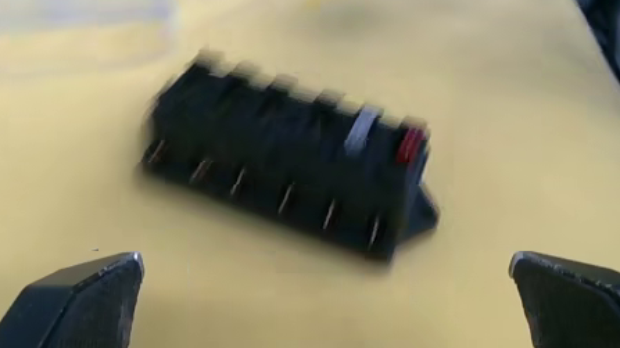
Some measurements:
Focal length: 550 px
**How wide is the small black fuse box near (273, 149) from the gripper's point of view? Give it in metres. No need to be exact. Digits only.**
0.05

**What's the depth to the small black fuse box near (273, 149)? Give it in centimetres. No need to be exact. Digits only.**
17

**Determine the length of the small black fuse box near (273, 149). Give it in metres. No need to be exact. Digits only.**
0.10

